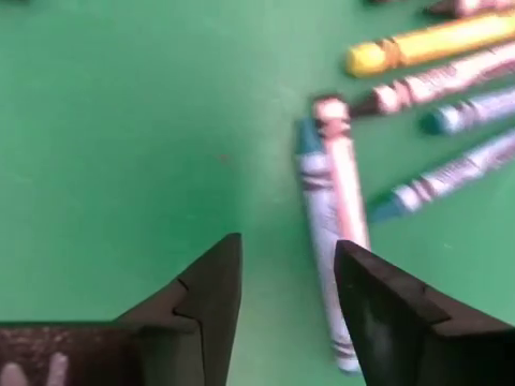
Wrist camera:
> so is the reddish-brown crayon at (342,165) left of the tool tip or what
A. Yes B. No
B
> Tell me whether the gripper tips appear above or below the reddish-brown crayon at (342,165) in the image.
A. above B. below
B
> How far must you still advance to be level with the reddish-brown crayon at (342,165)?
1.0 cm.
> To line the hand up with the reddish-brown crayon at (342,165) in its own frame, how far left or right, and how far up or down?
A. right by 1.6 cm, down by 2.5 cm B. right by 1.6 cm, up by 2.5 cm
B
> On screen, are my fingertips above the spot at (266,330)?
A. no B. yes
B
